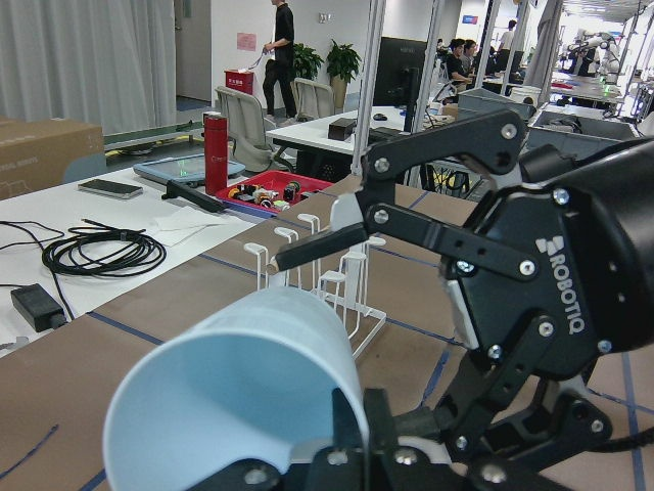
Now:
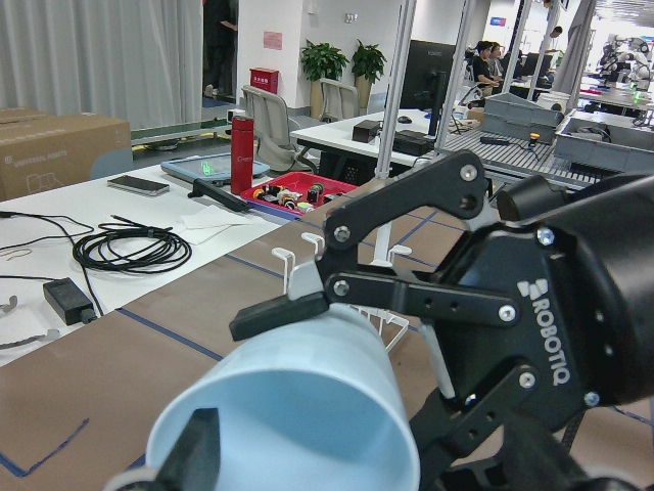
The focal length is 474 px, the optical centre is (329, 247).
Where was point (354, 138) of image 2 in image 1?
[329, 136]
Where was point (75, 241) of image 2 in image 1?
[44, 247]
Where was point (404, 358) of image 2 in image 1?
[382, 350]
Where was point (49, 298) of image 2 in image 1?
[17, 305]
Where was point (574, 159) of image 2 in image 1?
hidden
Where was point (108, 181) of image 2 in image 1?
[79, 185]
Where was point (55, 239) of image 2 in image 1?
[24, 246]
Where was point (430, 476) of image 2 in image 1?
moved
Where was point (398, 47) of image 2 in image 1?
[368, 43]
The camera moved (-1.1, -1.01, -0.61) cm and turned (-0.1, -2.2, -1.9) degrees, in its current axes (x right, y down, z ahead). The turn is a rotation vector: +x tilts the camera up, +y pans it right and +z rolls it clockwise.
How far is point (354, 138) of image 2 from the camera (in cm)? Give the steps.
Same point in image 1: (329, 136)
Lens distortion: small
With the camera's turn undone = (329, 136) rotated by (0.1, 2.2, 1.9) degrees = (351, 135)
Shift in x = 351 - 354 = -3 px, too small to triangulate
Depth ≈ 218.9 cm
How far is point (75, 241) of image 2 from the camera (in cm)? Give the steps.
Same point in image 1: (44, 247)
Lens distortion: small
With the camera's turn undone = (44, 247) rotated by (0.1, 2.2, 1.9) degrees = (68, 237)
Shift in x = 68 - 75 = -7 px, too small to triangulate
Depth ≈ 103.0 cm
